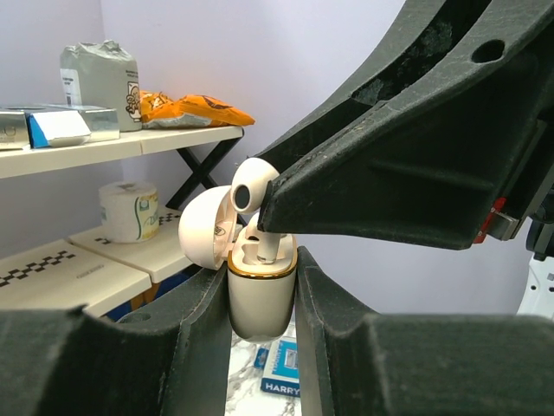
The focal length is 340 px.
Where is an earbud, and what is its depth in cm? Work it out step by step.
Position in the image: (253, 175)
Edges: (235, 210), (264, 160)
Size in pixels = sqrt((264 - 235)^2 + (210 - 160)^2) = 58 px
True size ≈ 1.7 cm
Distance from the camera = focal length * true size / size in pixels = 340 * 1.7 / 58 = 10.0 cm
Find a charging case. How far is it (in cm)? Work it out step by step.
Position in the image: (260, 288)
Edges: (204, 191), (289, 321)
Size in pixels = sqrt((289 - 204)^2 + (321 - 191)^2) = 155 px
True size ≈ 5.0 cm
Distance from the camera = focal length * true size / size in pixels = 340 * 5.0 / 155 = 11.0 cm
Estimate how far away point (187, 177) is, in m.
0.773
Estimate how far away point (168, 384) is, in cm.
6.0
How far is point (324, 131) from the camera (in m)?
0.114
